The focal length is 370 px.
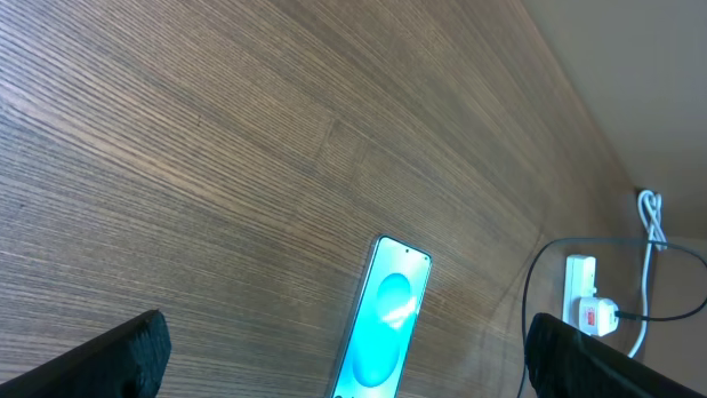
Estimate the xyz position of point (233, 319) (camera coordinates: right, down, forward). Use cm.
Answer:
(-7.7, 7.8, 23.7)

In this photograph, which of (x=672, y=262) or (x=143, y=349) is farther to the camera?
(x=672, y=262)

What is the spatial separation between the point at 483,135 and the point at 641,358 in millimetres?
769

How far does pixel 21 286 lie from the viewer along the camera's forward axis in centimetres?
17.3

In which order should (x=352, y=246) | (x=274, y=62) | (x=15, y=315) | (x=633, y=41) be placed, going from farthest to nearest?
(x=633, y=41) → (x=352, y=246) → (x=274, y=62) → (x=15, y=315)

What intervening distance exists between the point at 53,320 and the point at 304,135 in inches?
6.99

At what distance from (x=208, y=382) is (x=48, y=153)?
0.511 feet

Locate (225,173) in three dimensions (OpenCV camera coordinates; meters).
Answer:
(-0.080, -0.016, 0.232)

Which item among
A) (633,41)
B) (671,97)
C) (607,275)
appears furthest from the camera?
(607,275)

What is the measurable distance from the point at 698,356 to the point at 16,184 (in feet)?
3.681

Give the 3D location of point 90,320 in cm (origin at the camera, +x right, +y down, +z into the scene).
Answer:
(-13.6, 6.3, 19.0)

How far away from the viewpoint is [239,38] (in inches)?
9.32

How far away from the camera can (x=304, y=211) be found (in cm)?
26.8

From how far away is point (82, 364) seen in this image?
65mm

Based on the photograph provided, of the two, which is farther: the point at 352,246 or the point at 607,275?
the point at 607,275

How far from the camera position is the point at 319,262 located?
0.907 ft

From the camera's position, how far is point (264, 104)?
0.248 metres

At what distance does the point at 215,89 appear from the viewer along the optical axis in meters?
0.228

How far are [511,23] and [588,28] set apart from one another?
109mm

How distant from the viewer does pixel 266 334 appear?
251 mm

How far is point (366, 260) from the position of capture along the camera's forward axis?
0.304 meters

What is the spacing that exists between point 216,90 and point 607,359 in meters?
0.228

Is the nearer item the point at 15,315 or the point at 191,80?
the point at 15,315
